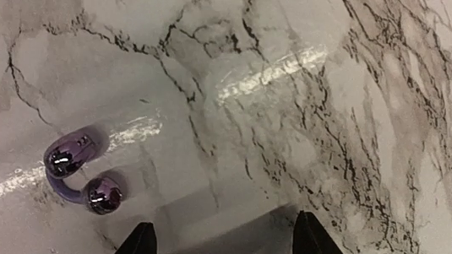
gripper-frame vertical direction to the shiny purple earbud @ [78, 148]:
up
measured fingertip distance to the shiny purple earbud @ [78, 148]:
0.056 meters
